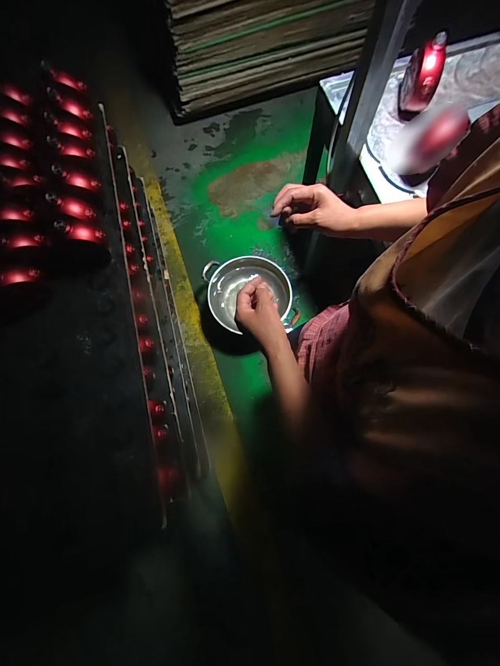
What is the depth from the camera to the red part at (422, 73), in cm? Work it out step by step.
Edge pixels: (440, 31), (408, 115)
Physical size across the line of sight ≈ 22.3 cm
Size in pixels = √((440 − 408)² + (115 − 31)²) = 90 px
Focal length ≈ 320 px
Depth = focal length × physical size ÷ size in pixels = 320 × 22.3 ÷ 90 = 79.3 cm
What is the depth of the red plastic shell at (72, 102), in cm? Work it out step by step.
Edge pixels: (47, 93), (92, 115)
Physical size across the line of sight ≈ 13.5 cm
Size in pixels = √((92 − 47)² + (115 − 93)²) = 50 px
Depth = focal length × physical size ÷ size in pixels = 320 × 13.5 ÷ 50 = 86.4 cm
